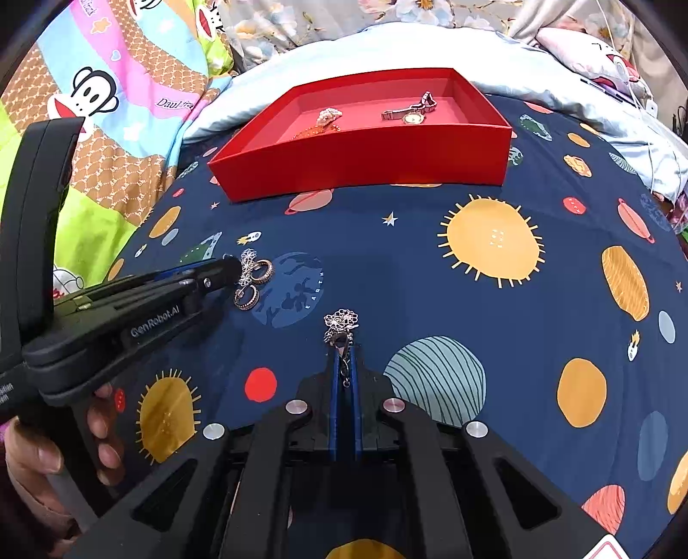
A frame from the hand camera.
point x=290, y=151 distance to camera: 6.9 inches
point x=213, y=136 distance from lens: 15.8 inches
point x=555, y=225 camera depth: 5.4 inches
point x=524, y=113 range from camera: 9.1 inches
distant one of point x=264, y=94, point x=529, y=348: point x=264, y=94
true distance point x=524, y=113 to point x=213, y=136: 20.5 inches
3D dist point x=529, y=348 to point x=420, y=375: 2.3 inches
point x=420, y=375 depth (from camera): 4.5 inches
